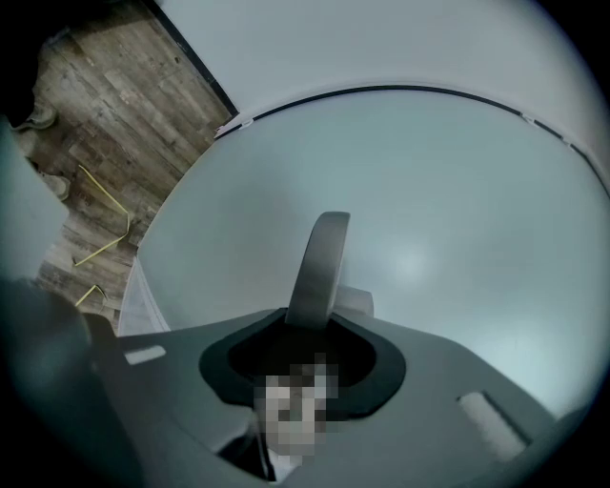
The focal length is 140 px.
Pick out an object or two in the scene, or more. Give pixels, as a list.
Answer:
- handle [320,267]

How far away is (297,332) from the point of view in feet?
0.26

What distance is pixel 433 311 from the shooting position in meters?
0.10

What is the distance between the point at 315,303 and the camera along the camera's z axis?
3.11 inches

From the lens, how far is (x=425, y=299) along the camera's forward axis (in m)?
0.11
